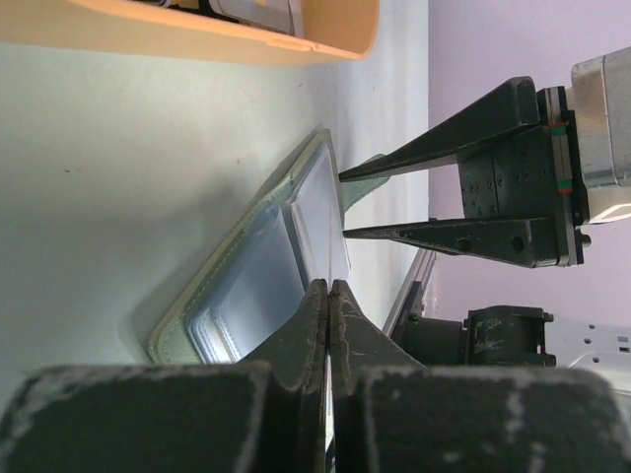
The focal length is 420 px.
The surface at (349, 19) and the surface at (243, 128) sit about 0.066 m from each other.
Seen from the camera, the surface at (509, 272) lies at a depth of 0.724 m.
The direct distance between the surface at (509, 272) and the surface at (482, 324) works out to 0.334 m.
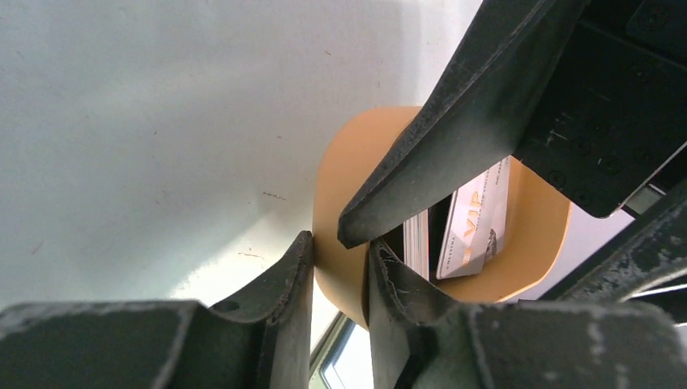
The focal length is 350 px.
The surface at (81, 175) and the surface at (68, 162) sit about 0.005 m from each other.
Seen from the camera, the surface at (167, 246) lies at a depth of 0.122 m.
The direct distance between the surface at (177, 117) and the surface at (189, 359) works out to 0.102 m.
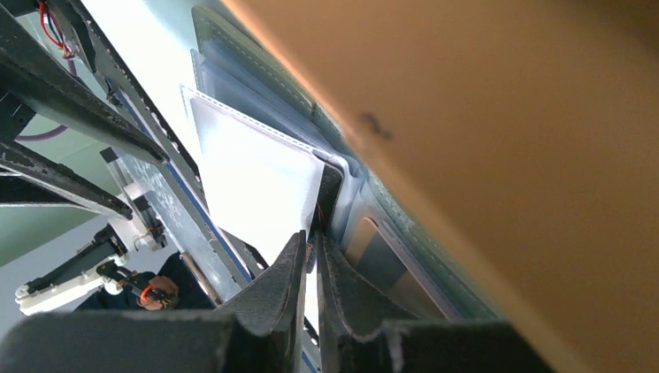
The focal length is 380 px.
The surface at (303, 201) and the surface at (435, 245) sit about 0.058 m from each other.
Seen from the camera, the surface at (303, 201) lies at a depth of 0.135 m.
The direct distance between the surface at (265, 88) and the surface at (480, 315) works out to 0.089 m.
